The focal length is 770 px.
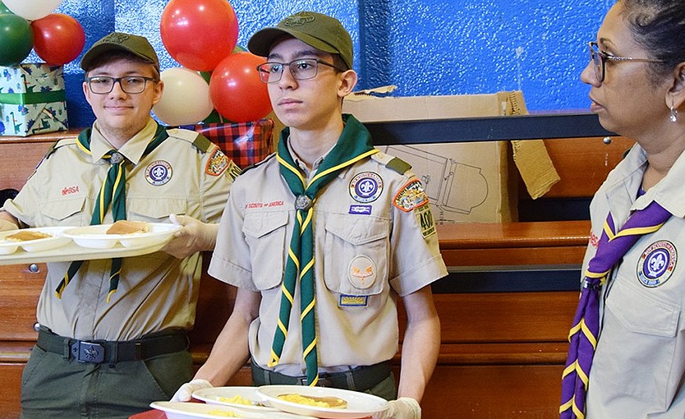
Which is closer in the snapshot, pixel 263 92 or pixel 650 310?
pixel 650 310

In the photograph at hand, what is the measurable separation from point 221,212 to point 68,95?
2357mm

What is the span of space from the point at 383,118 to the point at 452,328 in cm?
101

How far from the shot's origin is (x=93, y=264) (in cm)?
229

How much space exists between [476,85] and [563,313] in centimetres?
192

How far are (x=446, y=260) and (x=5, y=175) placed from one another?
6.16 ft

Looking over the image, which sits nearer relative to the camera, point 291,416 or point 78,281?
point 291,416

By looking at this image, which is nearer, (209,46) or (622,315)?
(622,315)

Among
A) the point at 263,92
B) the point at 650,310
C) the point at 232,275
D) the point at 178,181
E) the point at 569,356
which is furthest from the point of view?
the point at 263,92

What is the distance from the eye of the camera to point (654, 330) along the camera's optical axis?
4.20 feet

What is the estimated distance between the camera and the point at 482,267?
7.81 feet

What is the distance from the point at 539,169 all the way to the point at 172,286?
1.53 m

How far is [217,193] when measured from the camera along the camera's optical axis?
7.92 ft

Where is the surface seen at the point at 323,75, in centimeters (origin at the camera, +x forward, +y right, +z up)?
(188, -5, 32)

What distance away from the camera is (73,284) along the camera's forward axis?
7.51ft

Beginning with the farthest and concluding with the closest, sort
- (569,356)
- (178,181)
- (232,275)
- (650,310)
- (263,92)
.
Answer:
(263,92)
(178,181)
(232,275)
(569,356)
(650,310)

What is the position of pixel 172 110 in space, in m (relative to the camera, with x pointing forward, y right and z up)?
(3.03, -0.65, 0.38)

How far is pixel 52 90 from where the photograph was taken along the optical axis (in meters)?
3.61

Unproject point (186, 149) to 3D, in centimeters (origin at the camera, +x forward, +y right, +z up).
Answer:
(246, -49, 19)

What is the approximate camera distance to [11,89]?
342 centimetres

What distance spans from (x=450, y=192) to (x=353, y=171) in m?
1.08

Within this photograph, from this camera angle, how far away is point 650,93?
1.36 meters

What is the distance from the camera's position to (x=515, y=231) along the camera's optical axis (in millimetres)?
2497
